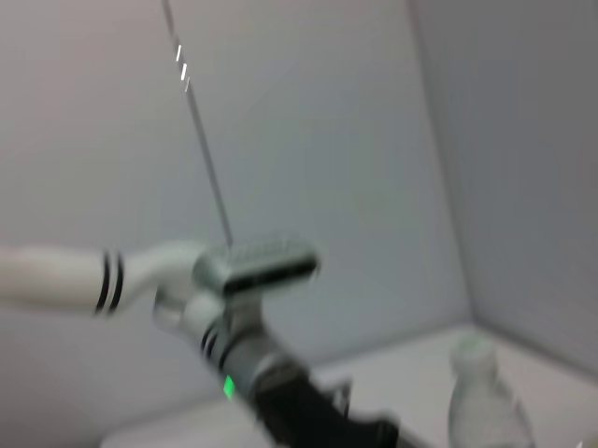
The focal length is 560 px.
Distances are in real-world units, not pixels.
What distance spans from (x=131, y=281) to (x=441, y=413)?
1.265 feet

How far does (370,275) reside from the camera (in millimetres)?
903

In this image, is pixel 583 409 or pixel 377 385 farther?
pixel 377 385

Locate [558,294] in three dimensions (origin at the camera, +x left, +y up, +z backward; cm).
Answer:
(-31.5, -8.6, -71.1)

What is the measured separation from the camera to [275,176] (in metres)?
0.84

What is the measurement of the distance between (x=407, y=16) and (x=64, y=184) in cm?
55.5

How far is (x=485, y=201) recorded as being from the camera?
32.15 inches

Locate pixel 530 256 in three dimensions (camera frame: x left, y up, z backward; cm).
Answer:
(-29.4, -4.1, -74.6)

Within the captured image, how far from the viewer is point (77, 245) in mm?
799

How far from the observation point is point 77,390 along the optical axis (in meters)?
0.82

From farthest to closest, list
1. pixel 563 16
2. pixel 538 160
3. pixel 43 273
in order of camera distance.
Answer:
1. pixel 538 160
2. pixel 563 16
3. pixel 43 273

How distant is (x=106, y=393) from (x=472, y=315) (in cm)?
57.8

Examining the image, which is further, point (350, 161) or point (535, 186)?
point (350, 161)

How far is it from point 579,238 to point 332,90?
39.8 centimetres

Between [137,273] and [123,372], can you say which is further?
[123,372]

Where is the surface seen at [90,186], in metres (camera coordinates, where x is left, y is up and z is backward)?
(0.298, 0.054, -0.790)

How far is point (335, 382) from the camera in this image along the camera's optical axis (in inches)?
31.19

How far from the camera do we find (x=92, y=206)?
0.80m

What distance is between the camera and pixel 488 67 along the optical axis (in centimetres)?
71.0

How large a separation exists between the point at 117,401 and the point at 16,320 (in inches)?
7.26

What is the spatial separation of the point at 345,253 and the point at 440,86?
0.952 feet

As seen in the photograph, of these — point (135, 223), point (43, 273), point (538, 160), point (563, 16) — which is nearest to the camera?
point (43, 273)

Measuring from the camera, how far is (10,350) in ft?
2.57
